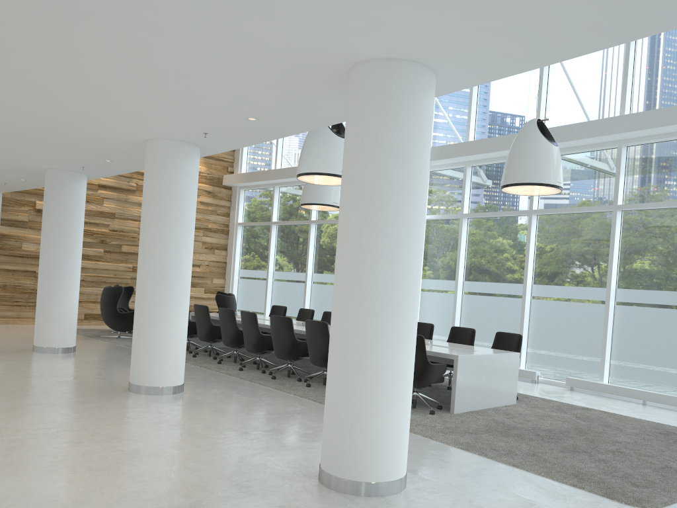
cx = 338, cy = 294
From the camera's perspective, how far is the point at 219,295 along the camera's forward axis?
13.0 m

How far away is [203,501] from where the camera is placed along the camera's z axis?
12.6 ft

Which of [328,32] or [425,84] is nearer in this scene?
[328,32]

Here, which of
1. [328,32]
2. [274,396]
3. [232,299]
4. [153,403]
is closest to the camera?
[328,32]

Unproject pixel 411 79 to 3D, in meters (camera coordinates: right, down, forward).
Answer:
(0.52, -1.52, 4.15)

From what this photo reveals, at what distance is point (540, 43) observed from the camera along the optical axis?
12.2 feet

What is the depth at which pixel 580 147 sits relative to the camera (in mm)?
10387

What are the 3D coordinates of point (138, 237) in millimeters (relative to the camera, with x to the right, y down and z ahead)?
(-5470, -1572, 16036)

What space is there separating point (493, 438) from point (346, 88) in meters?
3.80

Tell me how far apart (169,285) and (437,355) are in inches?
136

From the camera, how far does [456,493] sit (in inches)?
172

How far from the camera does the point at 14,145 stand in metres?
8.18

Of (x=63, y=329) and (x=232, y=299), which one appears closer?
(x=63, y=329)

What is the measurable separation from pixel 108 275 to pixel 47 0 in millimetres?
12740

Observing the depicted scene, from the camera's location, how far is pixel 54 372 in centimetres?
811

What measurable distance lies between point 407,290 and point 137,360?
4.22 meters

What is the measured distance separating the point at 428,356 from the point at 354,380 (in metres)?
4.39

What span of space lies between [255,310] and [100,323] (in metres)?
4.24

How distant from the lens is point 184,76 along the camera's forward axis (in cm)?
482

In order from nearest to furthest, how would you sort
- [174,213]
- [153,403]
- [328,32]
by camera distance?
[328,32]
[153,403]
[174,213]

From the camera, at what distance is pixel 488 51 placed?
389 centimetres

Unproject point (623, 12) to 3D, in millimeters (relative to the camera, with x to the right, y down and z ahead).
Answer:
(1577, -1563, 3248)

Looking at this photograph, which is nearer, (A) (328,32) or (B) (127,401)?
(A) (328,32)
